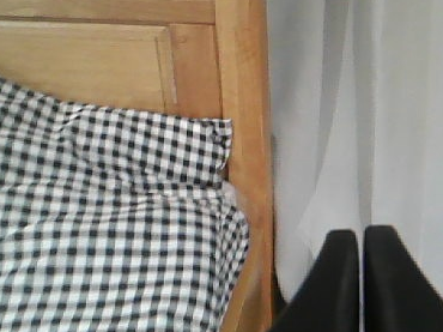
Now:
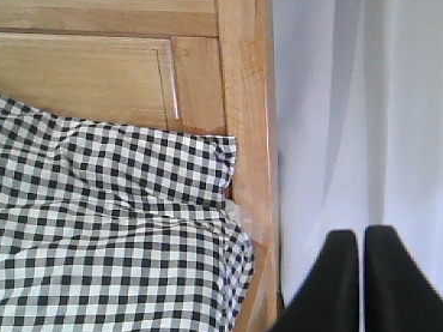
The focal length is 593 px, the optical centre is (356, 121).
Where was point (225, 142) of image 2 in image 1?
[221, 125]
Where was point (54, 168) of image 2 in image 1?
[58, 149]
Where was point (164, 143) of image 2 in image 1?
[163, 126]
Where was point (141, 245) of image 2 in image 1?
[142, 220]
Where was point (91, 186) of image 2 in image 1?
[93, 166]
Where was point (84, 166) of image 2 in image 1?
[86, 147]
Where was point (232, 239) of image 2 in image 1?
[228, 217]
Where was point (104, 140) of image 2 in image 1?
[106, 124]
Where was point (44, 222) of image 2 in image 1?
[50, 199]
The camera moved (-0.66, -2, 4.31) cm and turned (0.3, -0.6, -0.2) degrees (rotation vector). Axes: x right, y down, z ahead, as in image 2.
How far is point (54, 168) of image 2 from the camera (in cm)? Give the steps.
Match in image 1: (58, 149)
Lens distortion: small
Corrected for the turn = (58, 149) rotated by (-0.3, 0.6, 0.2) degrees = (66, 151)
Shift in y = 151 − 168 = -17 px
Pixels from centre = 151 − 121 = 30 px
Depth = (focal length × move down − pixels from centre × move ahead) ÷ shift = (593 × (-2) − 30 × 4.31) ÷ (-17) = (-1186 − 129.3) ÷ (-17) = -1315.3 ÷ (-17) = 77.4 cm
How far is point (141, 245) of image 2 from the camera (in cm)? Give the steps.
Match in image 1: (142, 220)
Lens distortion: small
Corrected for the turn = (142, 220) rotated by (-0.3, 0.6, 0.2) degrees = (148, 222)
Shift in y = 222 − 245 = -23 px
Pixels from centre = 222 − 121 = 101 px
Depth = (focal length × move down − pixels from centre × move ahead) ÷ shift = (593 × (-2) − 101 × 4.31) ÷ (-23) = (-1186 − 435.31) ÷ (-23) = -1621.31 ÷ (-23) = 70.5 cm
